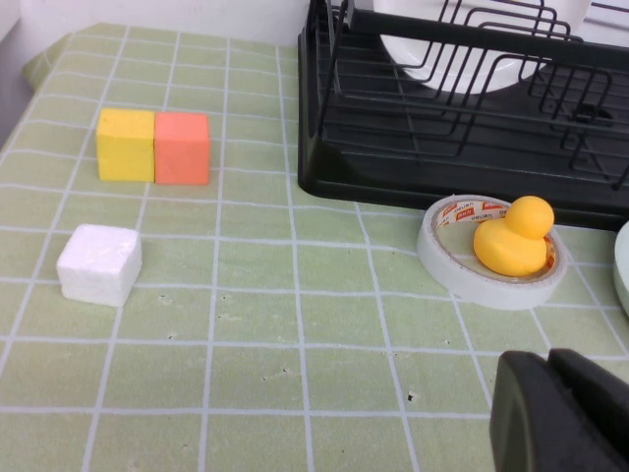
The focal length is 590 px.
the white foam cube measured width: 4.4 centimeters
real distance the white foam cube seen at (x=99, y=265) to the plate seen at (x=428, y=64): 36.2 centimeters
depth of the white foam cube: 32.2 centimeters
